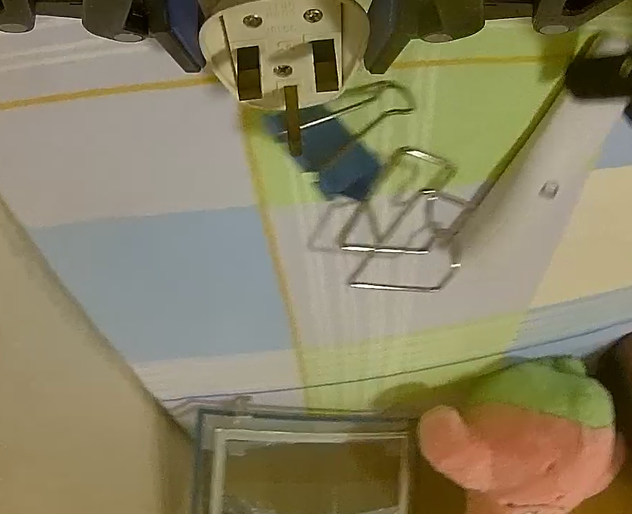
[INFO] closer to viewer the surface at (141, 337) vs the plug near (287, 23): The plug near (287, 23)
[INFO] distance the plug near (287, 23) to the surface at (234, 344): 255 mm
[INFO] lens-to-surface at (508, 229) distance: 258 mm
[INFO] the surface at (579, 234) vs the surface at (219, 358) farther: The surface at (219, 358)
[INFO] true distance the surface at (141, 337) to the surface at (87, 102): 181 mm
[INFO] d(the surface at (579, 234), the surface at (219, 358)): 249 mm
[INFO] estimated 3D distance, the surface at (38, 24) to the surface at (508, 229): 231 mm
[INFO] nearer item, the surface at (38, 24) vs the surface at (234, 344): The surface at (38, 24)
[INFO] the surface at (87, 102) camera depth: 178 mm
